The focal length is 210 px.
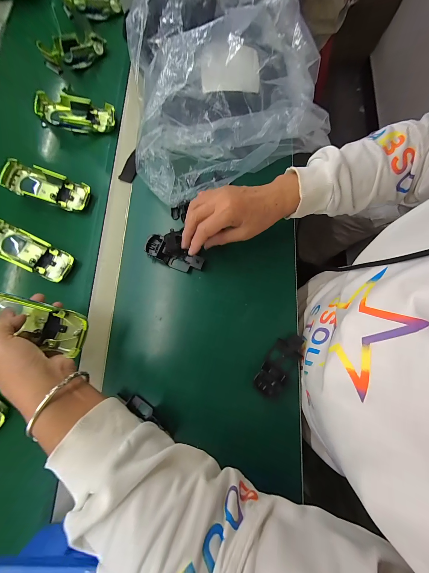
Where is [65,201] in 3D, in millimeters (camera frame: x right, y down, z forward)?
(-278, -158, 387)

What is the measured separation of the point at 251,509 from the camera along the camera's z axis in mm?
178

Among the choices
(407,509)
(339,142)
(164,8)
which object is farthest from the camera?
(339,142)

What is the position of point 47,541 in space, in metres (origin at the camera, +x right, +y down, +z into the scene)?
(-0.196, 0.300, 0.245)

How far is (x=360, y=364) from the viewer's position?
0.198 meters

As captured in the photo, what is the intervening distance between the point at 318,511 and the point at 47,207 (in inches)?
21.53

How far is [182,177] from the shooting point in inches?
14.98

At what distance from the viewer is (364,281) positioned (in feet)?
0.785

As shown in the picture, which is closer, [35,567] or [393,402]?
[393,402]

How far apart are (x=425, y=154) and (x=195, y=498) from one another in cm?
43.7

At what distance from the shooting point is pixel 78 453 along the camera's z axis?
0.172 meters

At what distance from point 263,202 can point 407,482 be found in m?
0.275

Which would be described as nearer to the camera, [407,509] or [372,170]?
[407,509]

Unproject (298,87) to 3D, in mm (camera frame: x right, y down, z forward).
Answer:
(120, -286, 298)

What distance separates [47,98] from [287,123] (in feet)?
1.477

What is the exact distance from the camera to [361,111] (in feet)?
4.372

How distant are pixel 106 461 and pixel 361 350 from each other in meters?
0.247

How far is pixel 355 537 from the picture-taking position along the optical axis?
0.517ft

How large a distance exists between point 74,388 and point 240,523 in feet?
0.629

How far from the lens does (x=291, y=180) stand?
0.914ft

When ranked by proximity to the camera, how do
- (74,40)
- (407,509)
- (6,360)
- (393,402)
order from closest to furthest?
(407,509) < (393,402) < (6,360) < (74,40)

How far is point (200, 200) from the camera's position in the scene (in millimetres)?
281

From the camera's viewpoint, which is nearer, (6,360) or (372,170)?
(6,360)
